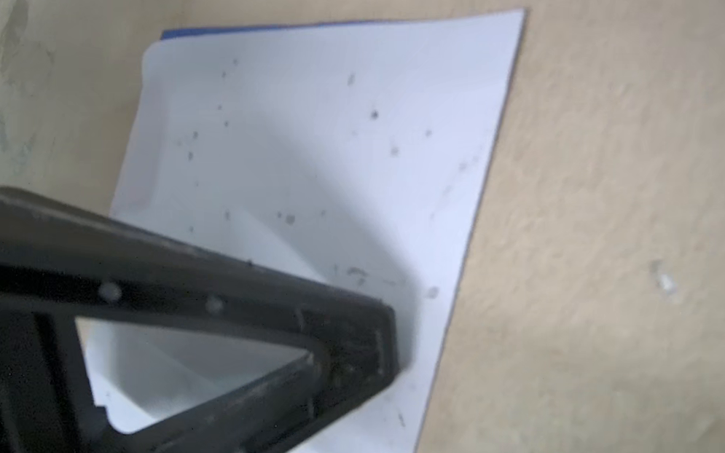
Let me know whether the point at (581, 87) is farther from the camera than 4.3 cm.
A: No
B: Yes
B: Yes
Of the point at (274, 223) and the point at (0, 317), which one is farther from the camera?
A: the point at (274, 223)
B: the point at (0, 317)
A: the point at (274, 223)
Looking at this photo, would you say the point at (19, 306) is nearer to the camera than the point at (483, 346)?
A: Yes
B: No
A: Yes
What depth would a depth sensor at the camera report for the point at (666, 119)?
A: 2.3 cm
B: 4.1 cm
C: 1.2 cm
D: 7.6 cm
D: 7.6 cm
